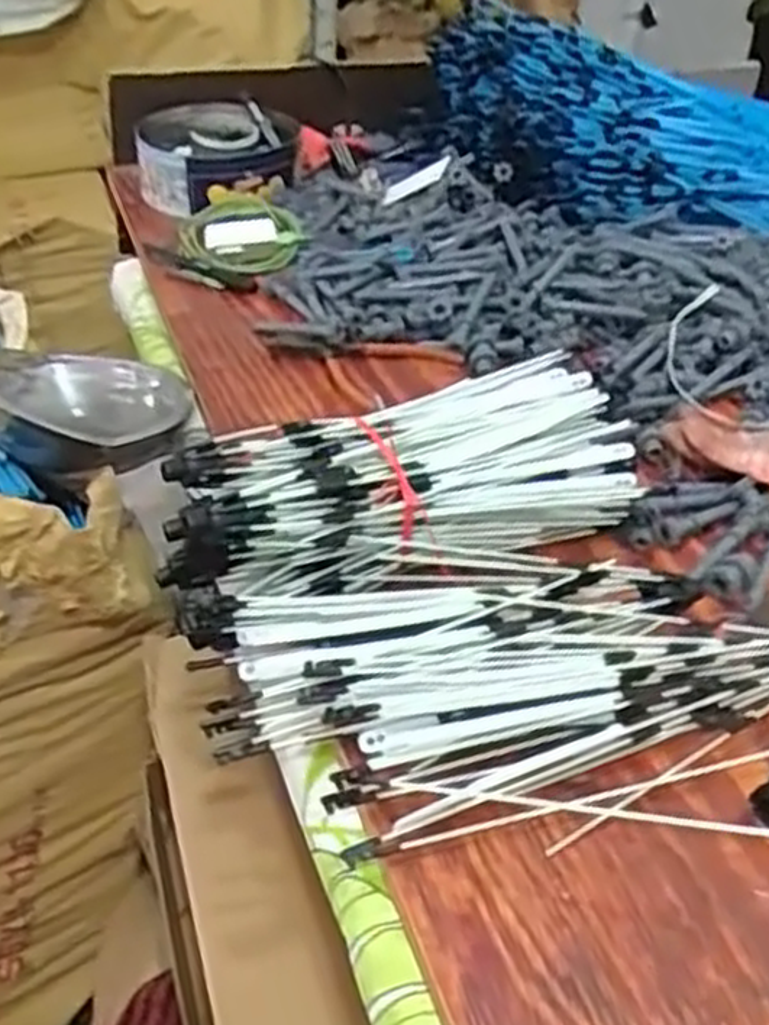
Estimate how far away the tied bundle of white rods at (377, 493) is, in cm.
67.4
